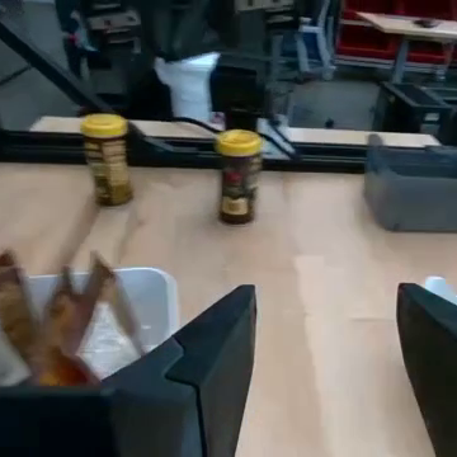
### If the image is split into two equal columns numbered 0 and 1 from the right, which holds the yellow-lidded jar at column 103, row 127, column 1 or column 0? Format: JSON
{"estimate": "column 1"}

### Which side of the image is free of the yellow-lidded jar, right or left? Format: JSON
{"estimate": "right"}

